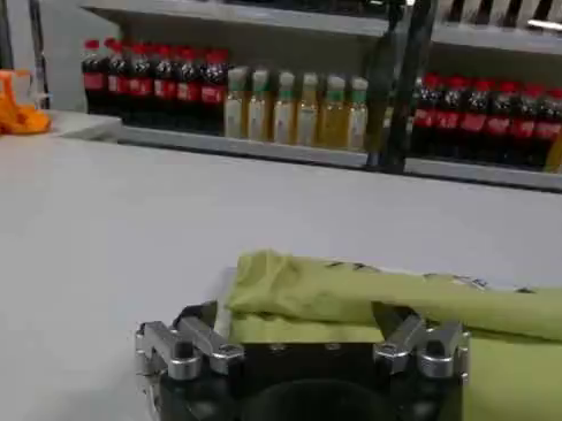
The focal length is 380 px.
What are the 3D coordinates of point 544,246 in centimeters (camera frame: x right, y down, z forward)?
(28.1, 3.9, 40.6)

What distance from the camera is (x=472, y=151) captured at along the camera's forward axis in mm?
1137

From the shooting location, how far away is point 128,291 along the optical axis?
25.0cm

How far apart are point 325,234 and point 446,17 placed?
3.176 feet

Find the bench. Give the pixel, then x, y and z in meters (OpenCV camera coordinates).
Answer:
(55, 240), at (-0.183, 0.025, 0.303)

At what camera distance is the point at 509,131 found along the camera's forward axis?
1103mm

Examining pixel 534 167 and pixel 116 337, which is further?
pixel 534 167

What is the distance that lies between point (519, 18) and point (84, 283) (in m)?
1.249

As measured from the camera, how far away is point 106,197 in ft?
1.329

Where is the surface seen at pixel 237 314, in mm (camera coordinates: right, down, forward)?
(-28, 66, 241)

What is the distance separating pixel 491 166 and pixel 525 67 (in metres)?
0.477

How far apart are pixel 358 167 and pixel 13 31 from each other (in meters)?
1.651

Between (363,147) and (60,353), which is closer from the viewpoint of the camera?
(60,353)

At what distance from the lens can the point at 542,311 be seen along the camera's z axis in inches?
9.82

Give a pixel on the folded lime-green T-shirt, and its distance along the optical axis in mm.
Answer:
(447, 304), 249 mm

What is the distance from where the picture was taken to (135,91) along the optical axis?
1110 mm

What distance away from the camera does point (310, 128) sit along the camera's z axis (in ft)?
3.686

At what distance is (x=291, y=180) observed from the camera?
0.544 meters

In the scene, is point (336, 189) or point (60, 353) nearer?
point (60, 353)
